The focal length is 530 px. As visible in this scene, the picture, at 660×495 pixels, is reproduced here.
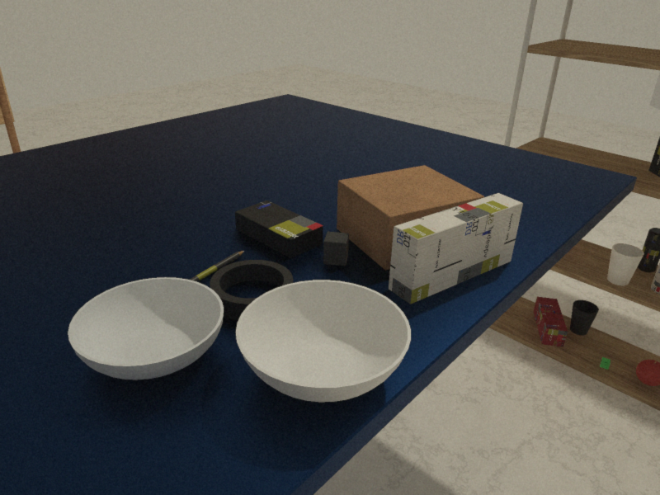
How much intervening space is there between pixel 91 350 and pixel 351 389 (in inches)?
10.47

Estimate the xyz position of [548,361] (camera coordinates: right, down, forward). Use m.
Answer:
(0.733, 0.384, 1.787)

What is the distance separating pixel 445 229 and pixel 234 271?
0.853 feet

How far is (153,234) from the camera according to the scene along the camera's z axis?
0.780 metres

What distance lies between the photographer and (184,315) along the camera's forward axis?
1.927 ft

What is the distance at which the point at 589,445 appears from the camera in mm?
1479

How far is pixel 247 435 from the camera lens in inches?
18.03

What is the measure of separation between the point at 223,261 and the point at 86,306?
195mm

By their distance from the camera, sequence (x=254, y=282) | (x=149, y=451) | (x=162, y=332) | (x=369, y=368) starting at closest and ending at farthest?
(x=149, y=451) → (x=369, y=368) → (x=162, y=332) → (x=254, y=282)

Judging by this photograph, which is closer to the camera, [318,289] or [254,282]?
[318,289]

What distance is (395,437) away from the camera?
1.490 m

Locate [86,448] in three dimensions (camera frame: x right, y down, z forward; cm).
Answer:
(-20.3, 16.7, 44.2)

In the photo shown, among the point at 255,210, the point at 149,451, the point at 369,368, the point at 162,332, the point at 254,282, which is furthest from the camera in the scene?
the point at 255,210

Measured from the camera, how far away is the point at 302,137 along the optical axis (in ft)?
3.984

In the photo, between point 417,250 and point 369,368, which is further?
point 417,250

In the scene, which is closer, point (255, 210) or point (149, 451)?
point (149, 451)

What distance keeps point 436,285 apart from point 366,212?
0.140 meters

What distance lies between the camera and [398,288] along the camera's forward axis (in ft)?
2.123

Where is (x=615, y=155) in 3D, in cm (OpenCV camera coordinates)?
(89.4, -28.9, 166.8)

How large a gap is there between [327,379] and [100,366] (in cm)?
20.7

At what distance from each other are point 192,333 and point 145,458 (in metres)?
0.157

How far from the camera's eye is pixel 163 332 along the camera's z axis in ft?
1.878

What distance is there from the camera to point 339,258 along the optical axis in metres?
0.708
